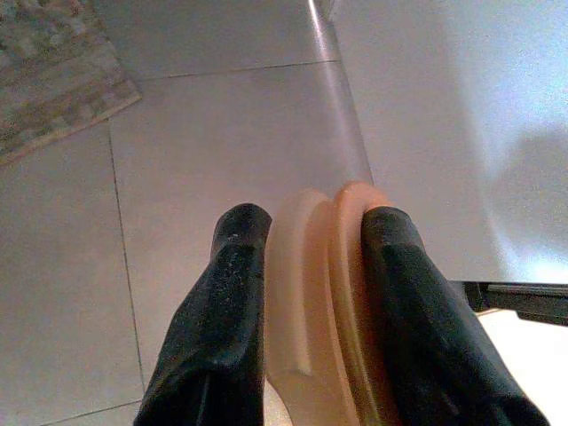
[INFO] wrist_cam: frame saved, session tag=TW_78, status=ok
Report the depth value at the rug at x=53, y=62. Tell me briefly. 67 centimeters.
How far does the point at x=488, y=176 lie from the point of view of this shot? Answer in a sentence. I'd estimate 44 centimeters.
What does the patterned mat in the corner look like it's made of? It looks like it's made of woven fabric.
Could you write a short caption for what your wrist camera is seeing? Two dark gripper fingers hold pale and orange rounded objects above a tiled floor.
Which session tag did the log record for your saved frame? The log recorded the session tag TW_78.
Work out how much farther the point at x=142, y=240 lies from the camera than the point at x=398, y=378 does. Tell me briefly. Approximately 60 centimeters.
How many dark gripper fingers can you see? I can see two dark gripper fingers.
